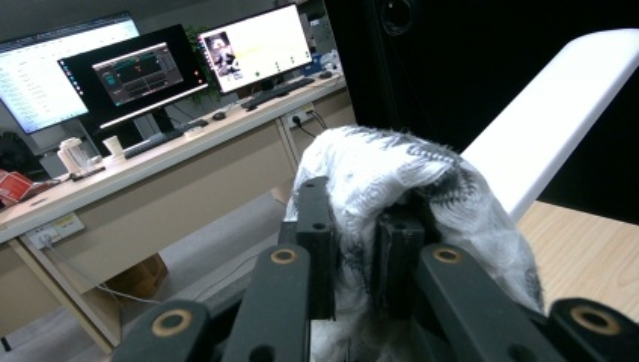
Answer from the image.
how long is the thing, the monitor at (253, 49)
In feet, please. Answer in JSON.
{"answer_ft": 1.9}
